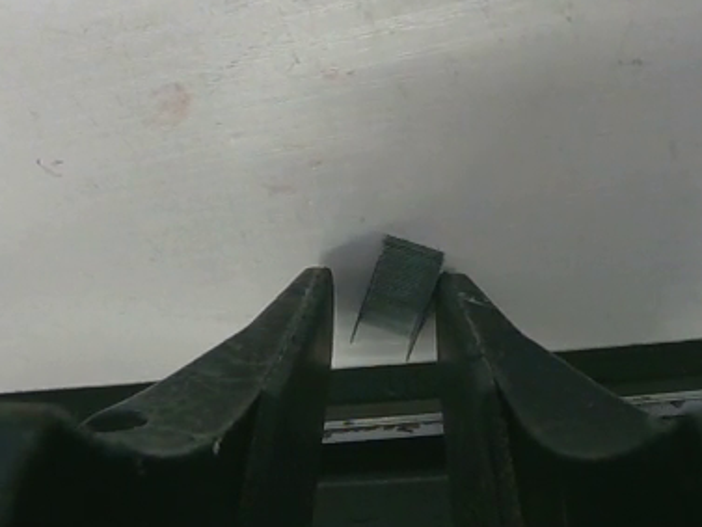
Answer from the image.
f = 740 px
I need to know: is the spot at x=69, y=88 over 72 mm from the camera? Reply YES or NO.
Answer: YES
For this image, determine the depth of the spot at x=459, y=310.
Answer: Approximately 11.7 cm
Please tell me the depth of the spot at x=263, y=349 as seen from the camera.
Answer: Approximately 10.0 cm
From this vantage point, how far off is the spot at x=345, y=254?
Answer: Approximately 15.1 cm
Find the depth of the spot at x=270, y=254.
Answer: Approximately 15.4 cm
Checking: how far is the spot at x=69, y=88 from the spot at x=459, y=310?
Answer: Approximately 8.6 cm
